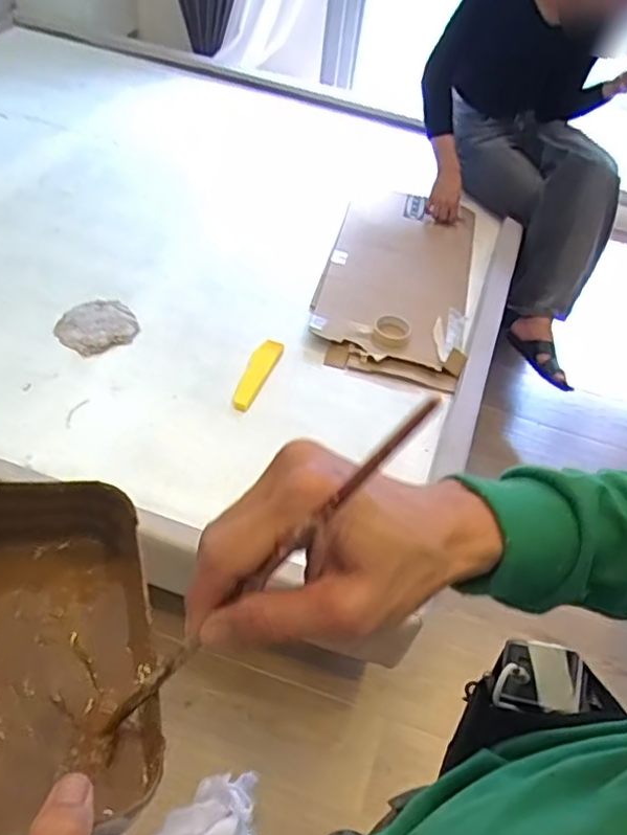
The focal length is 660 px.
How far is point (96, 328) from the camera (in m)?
1.50
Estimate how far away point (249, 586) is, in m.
0.28
